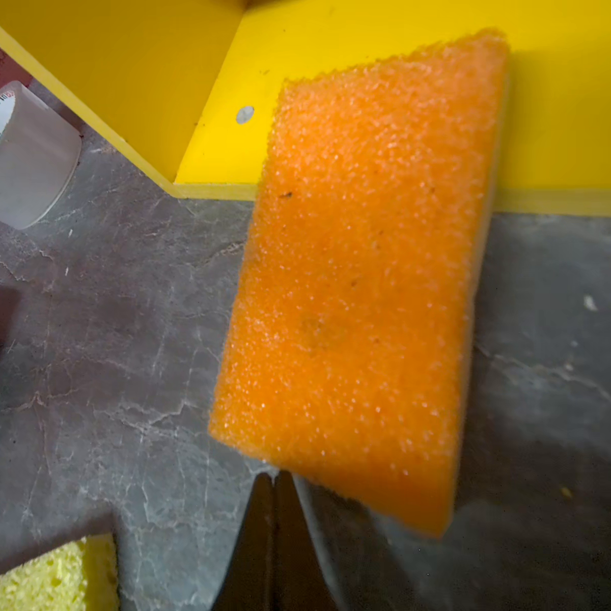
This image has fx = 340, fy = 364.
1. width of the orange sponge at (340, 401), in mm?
66 millimeters.
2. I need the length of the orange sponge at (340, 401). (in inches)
4.6 inches.
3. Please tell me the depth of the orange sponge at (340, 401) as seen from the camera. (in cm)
8.7 centimeters.
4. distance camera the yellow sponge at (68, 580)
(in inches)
4.7 inches.
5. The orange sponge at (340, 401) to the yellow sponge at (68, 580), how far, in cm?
11.6 centimeters.
